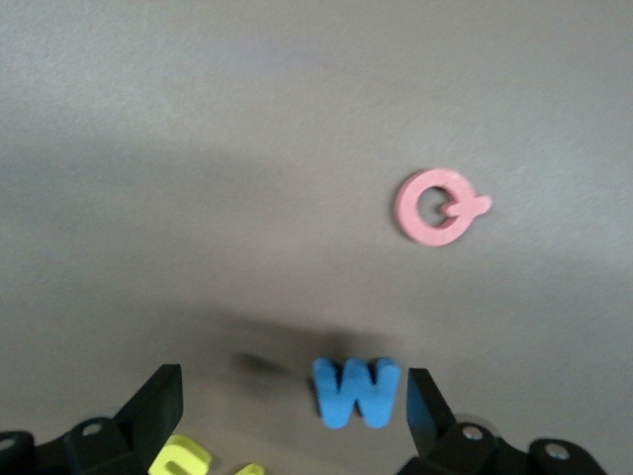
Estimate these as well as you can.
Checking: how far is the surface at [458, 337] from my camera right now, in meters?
I'd estimate 0.179 meters.
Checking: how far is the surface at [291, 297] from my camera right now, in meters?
I'd estimate 0.175 meters.
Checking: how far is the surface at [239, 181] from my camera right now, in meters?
I'd estimate 0.166 meters.
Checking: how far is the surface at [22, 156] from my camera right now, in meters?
I'd estimate 0.163 meters.
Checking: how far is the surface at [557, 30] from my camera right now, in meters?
I'd estimate 0.160 meters.
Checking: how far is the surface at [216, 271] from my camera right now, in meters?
I'd estimate 0.172 meters.
